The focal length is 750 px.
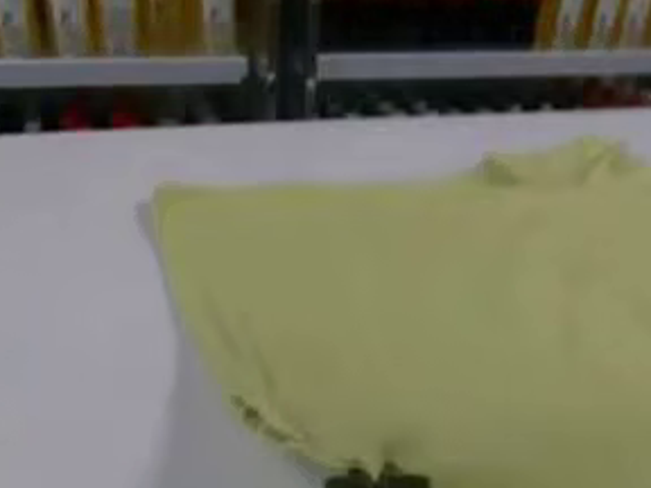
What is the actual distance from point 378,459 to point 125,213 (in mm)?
292

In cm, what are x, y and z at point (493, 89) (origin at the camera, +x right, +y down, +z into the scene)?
(34.8, -31.6, 156.5)

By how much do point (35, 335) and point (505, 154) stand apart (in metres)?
0.433

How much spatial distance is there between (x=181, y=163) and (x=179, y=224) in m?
0.119

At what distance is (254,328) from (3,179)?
27.0cm

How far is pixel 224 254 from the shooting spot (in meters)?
0.486

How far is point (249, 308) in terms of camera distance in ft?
1.422

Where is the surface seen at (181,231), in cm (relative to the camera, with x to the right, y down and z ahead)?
(-9.7, -0.8, 50.7)

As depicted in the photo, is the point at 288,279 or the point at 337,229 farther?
the point at 337,229

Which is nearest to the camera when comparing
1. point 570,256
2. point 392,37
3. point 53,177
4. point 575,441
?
point 575,441

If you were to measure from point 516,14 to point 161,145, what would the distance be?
863 millimetres

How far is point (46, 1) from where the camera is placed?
3.542 ft

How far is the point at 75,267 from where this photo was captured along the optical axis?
0.465 m

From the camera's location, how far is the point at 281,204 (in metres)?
0.557

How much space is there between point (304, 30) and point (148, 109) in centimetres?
37.5

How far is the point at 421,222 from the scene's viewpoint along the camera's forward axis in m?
0.549

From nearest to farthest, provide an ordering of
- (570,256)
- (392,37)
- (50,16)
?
1. (570,256)
2. (50,16)
3. (392,37)

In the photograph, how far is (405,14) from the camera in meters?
1.251

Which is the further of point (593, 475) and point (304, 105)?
point (304, 105)

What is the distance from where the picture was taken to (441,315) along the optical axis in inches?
17.47

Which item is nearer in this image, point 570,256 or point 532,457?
point 532,457

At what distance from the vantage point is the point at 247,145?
66.4 cm

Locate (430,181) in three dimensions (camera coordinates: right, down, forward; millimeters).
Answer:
(87, -50, 620)
